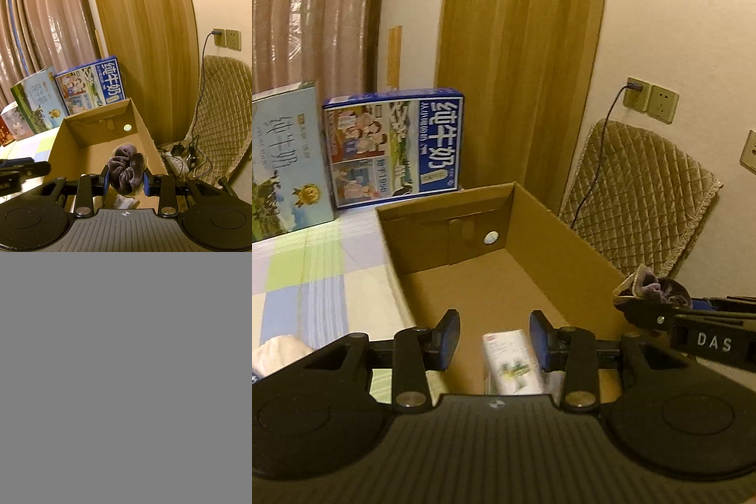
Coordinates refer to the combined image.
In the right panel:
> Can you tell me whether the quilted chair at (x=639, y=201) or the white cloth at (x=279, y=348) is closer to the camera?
white cloth
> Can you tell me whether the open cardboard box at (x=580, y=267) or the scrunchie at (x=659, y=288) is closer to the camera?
scrunchie
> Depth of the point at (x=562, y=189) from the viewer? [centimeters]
103.0
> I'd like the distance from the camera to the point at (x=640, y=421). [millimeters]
49
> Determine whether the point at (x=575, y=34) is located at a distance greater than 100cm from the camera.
No
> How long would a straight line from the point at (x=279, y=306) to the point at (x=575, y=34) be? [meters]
0.951
